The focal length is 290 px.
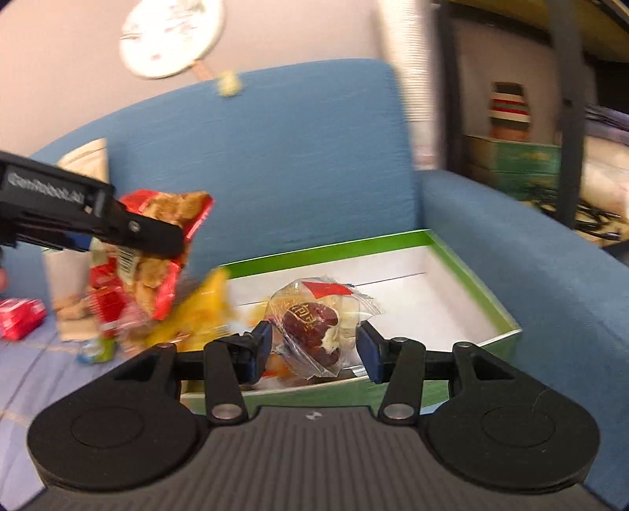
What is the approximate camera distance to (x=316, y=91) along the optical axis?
36.3 cm

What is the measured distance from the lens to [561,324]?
0.14 m

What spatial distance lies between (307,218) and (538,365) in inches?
12.37

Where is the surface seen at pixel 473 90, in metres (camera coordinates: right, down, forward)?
(0.294, -0.315, 0.426)

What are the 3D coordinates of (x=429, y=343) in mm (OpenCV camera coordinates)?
(122, 92, 291)

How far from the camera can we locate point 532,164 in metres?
0.36

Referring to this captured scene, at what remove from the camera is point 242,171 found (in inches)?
14.63

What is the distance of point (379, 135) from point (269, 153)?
0.501 feet

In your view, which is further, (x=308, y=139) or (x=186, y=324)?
(x=308, y=139)

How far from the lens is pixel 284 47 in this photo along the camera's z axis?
39.4cm

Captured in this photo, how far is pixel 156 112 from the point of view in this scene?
0.36 m

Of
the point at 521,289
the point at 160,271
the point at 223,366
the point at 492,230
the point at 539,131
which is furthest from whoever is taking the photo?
the point at 539,131

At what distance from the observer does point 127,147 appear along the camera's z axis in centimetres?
35.9

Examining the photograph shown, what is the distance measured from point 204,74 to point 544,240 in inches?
20.69

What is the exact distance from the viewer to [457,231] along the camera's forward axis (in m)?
0.30

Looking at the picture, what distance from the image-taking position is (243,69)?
40.4 cm

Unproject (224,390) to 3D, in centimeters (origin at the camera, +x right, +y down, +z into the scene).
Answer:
(-2.3, 3.2, 6.5)

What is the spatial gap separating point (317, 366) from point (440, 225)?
0.886ft

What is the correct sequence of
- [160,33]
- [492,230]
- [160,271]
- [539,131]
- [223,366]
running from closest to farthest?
[223,366], [160,271], [492,230], [160,33], [539,131]

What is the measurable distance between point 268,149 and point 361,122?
0.433ft

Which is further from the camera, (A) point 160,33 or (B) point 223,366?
(A) point 160,33

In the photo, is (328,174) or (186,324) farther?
(328,174)

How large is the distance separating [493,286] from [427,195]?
0.575ft
